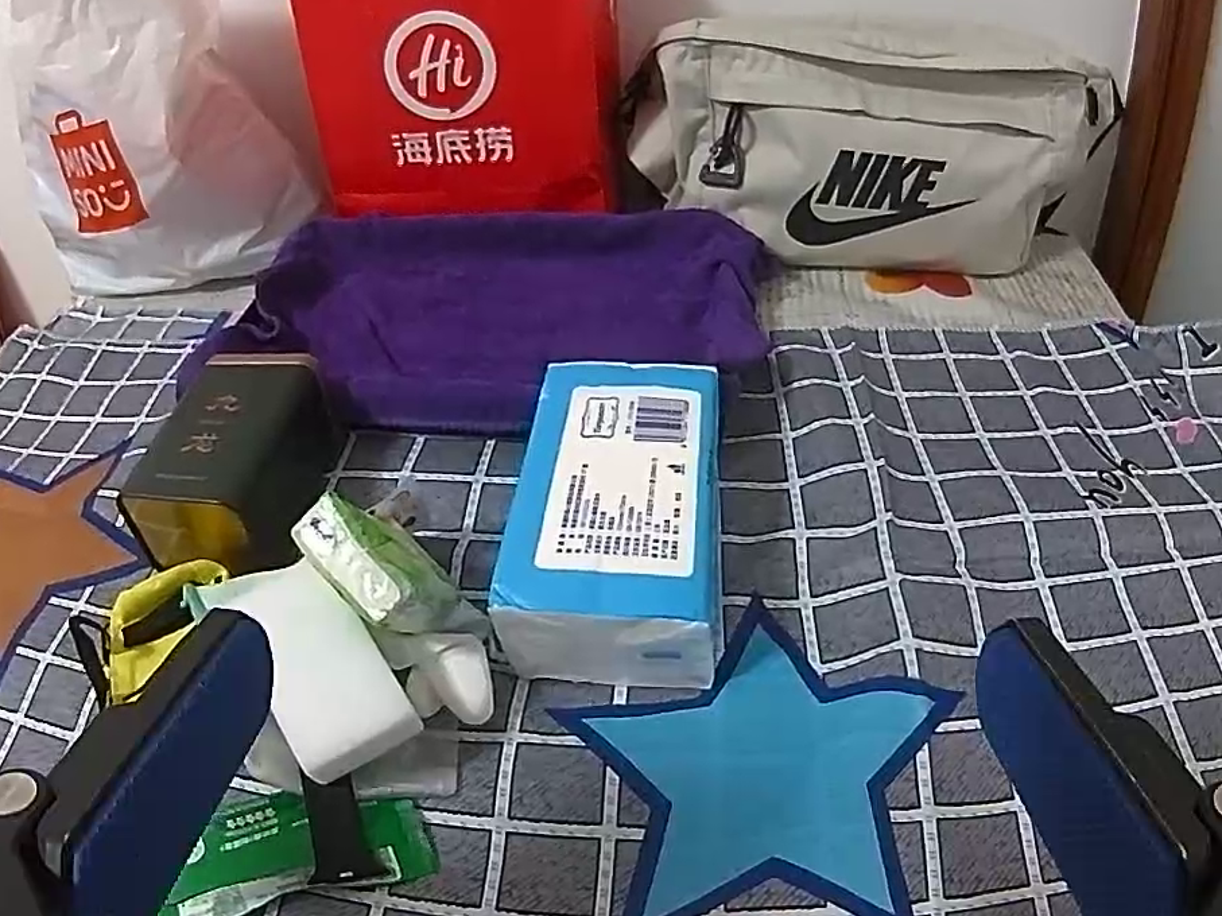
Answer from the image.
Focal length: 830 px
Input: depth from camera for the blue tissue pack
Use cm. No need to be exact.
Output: 32 centimetres.
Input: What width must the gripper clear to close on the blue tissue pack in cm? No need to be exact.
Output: Maybe 9 centimetres.
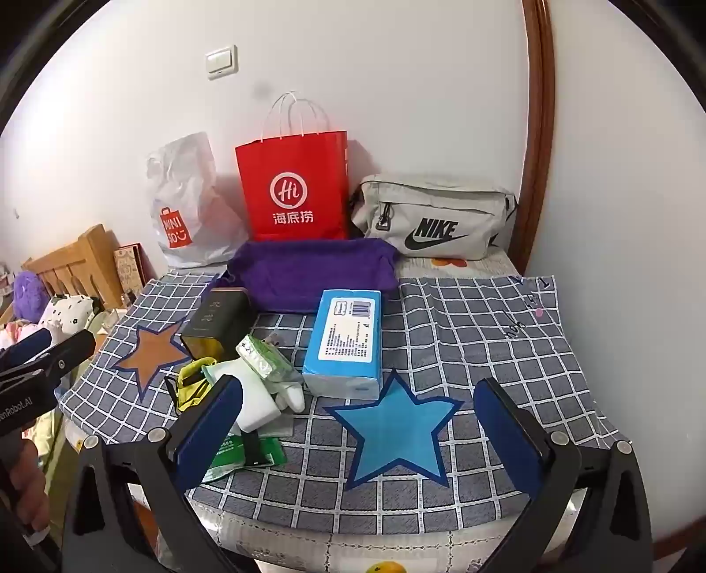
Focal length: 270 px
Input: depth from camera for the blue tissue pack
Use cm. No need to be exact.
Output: 31 centimetres.
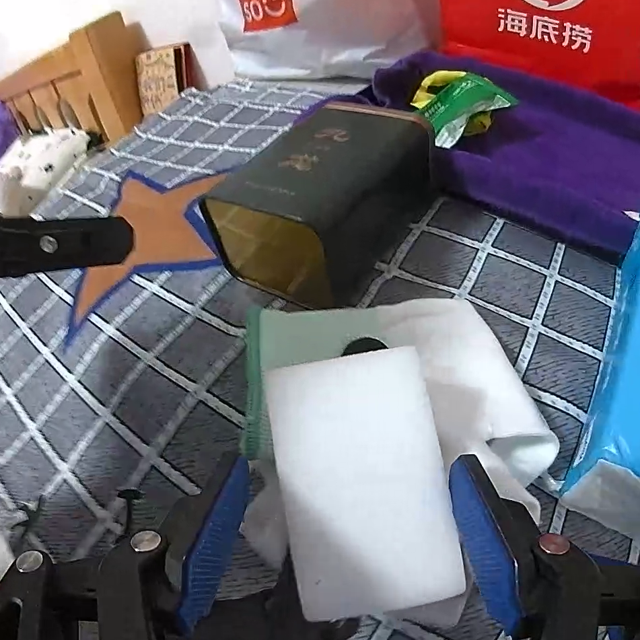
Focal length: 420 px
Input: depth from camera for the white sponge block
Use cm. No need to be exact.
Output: 11 centimetres.
